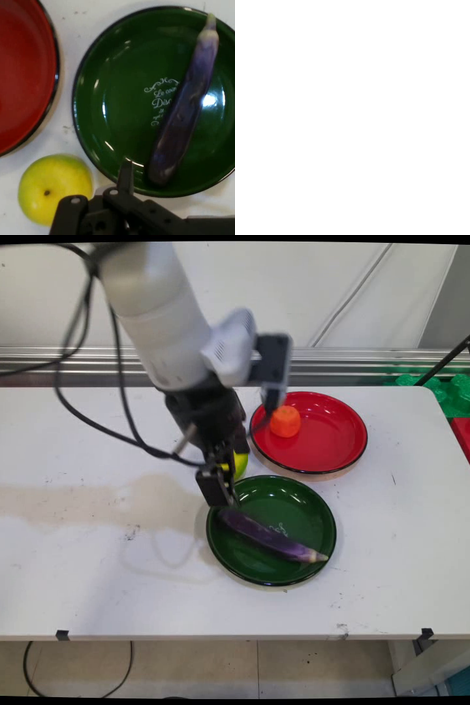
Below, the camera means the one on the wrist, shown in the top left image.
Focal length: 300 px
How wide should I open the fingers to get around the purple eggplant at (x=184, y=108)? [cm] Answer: 3.3
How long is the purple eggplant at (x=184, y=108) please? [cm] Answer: 19.7
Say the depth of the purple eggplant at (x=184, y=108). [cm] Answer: 33.8
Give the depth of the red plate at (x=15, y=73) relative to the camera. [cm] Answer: 39.6
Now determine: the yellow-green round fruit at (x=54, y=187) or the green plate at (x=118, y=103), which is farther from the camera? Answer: green plate
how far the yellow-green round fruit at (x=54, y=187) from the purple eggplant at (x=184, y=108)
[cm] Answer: 16.8
